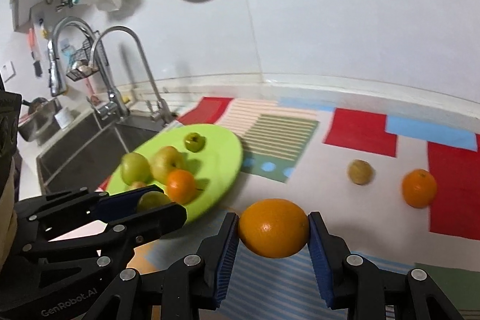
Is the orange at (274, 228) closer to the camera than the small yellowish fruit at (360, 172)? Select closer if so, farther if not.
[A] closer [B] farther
A
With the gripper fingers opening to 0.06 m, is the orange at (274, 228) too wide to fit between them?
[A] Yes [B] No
B
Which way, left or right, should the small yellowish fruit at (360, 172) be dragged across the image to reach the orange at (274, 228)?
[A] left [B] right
A
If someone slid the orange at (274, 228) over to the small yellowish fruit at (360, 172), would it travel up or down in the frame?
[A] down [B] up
B
